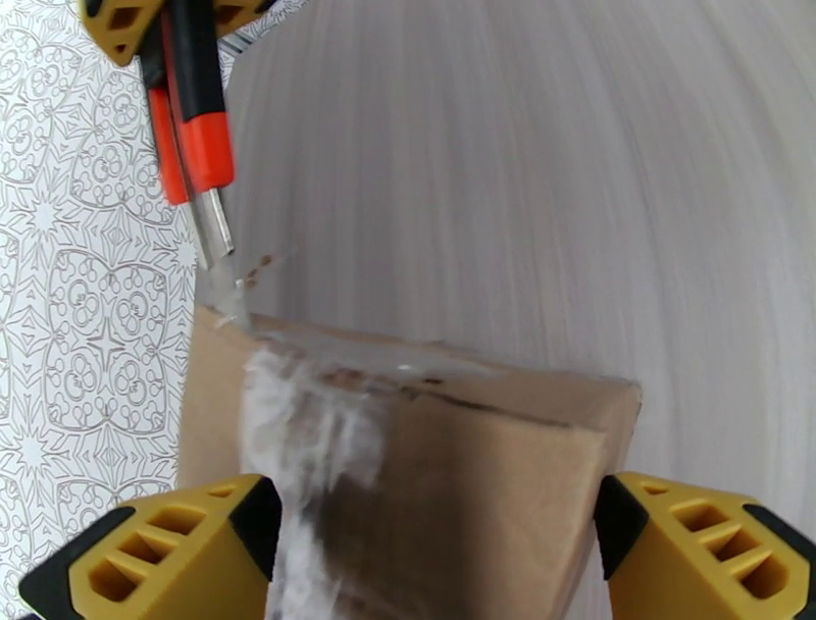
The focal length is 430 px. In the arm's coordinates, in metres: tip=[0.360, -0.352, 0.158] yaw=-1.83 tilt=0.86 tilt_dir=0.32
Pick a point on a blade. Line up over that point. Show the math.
Blade: at (215, 234)
Where the gripper would land: (577, 435)
Gap right in the image ≈ -0.052 m
Gap up in the image ≈ 0.068 m
Image right, in the arm's axes = (cos(yaw), sin(yaw)) = (cos(-1.83), sin(-1.83)) = (-0.256, -0.967)
Image up, in the arm's axes = (-sin(yaw), cos(yaw)) = (0.967, -0.256)
Move = gap right · image right + gap up · image up = -0.052 · (-0.256, -0.967) + 0.068 · (0.967, -0.256) = (0.079, 0.033) m
New position = tip + move = (0.360, -0.352) + (0.079, 0.033) = (0.439, -0.319) m
Length of the move = √(0.079² + 0.033²) = 0.086 m
Already lined up (within 0.02 m)? 0.086 ≥ 0.02, so no
